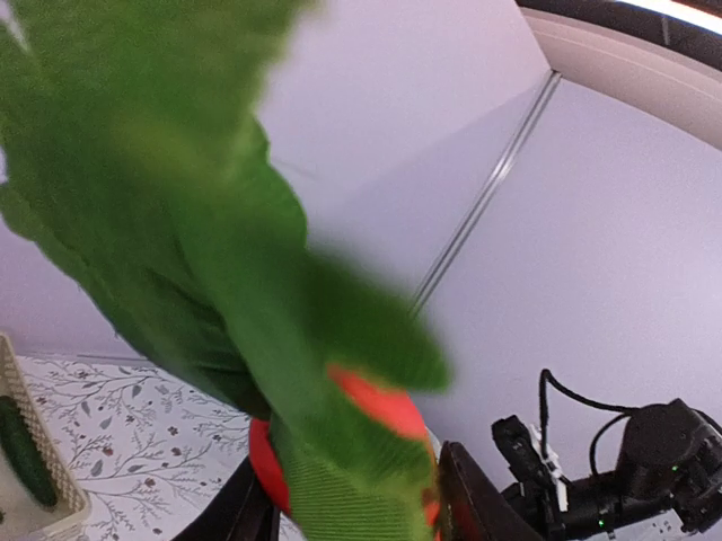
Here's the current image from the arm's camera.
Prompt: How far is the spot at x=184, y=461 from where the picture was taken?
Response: 48.0 centimetres.

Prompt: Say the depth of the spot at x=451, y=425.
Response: 90.7 centimetres.

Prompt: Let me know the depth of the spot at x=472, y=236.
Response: 96.5 centimetres.

